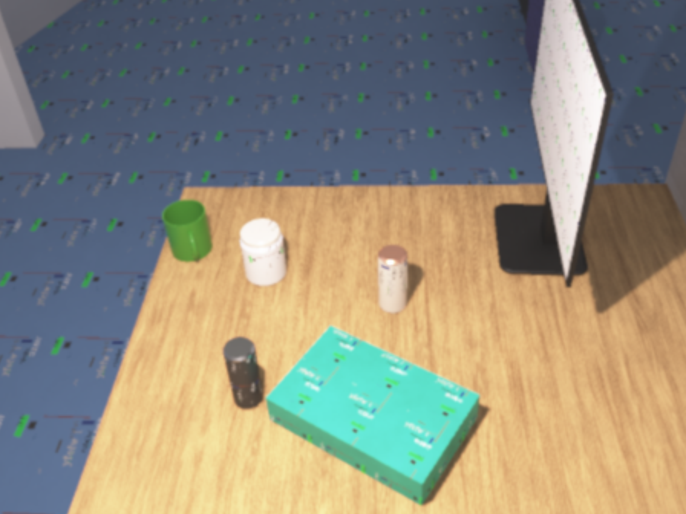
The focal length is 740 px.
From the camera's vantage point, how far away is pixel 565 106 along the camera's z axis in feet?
4.195

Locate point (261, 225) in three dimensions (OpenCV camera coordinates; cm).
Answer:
(-16.2, -6.2, 145.2)

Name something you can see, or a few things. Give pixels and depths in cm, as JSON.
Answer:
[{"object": "jar", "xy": [262, 251], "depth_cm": 142.3}, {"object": "box", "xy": [374, 412], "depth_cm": 117.4}, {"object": "monitor", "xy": [562, 139], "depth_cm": 129.9}, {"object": "can", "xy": [244, 372], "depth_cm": 119.4}]

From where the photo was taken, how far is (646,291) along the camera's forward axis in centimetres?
143.4

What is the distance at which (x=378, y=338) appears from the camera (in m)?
1.371

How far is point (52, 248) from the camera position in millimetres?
2670

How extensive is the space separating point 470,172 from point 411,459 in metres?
1.944

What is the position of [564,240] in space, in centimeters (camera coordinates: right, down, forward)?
(37.2, -2.7, 126.7)

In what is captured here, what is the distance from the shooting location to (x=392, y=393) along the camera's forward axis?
47.21 inches

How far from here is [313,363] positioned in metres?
1.253

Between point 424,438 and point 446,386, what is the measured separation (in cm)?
10.7

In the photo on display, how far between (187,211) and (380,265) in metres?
0.473

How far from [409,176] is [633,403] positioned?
1759mm

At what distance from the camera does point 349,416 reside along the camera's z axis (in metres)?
1.169

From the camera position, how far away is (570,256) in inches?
47.83
